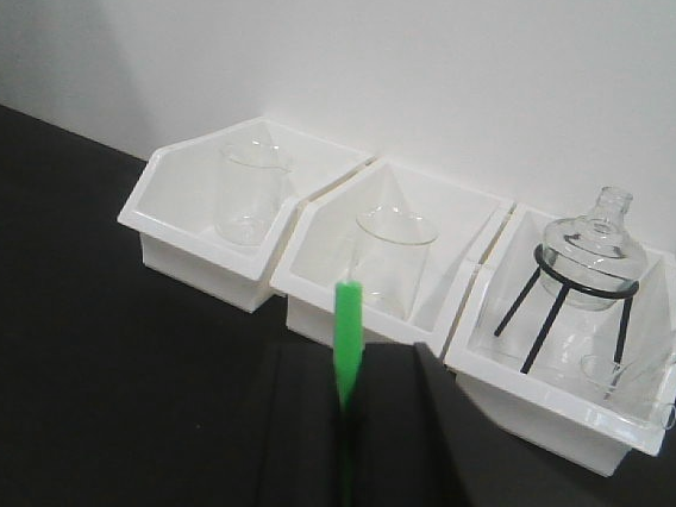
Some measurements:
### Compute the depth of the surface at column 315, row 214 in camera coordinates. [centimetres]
50.4 cm.

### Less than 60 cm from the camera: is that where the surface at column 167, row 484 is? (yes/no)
Yes.

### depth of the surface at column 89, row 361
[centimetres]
45.7 cm.

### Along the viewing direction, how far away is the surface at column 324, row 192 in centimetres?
55.2 cm.

